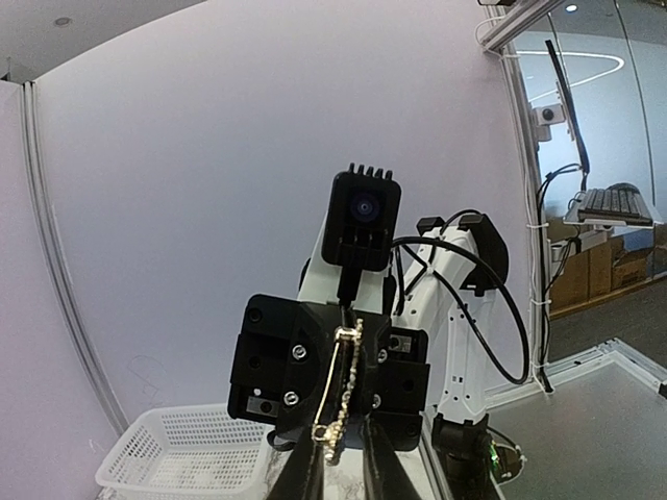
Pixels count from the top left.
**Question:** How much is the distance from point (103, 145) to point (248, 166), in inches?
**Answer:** ~12.9 inches

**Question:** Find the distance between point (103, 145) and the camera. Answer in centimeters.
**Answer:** Estimated at 58.4 centimeters.

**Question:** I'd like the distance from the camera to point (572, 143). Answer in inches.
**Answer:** Point (572, 143) sits about 22.3 inches away.

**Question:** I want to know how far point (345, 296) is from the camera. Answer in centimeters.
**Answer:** About 19.3 centimeters from the camera.

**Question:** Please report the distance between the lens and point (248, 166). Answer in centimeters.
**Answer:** About 60.1 centimeters.

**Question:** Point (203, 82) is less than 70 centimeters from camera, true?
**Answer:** yes

